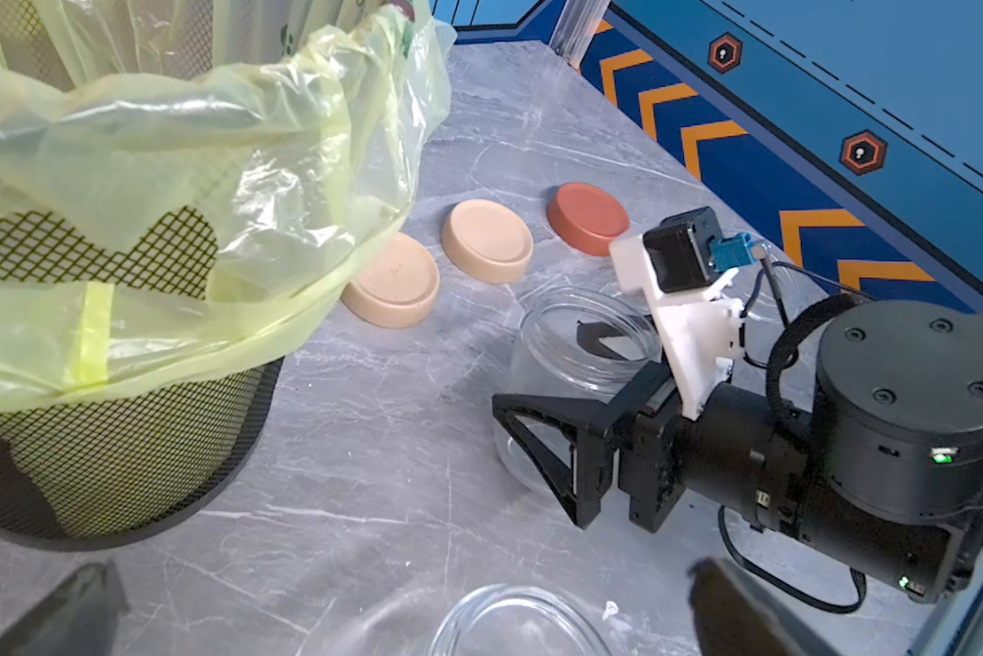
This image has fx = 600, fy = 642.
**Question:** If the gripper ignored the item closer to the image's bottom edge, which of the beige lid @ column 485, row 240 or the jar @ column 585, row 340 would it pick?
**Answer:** the beige lid

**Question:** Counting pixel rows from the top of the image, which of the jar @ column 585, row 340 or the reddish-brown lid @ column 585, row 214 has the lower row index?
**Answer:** the reddish-brown lid

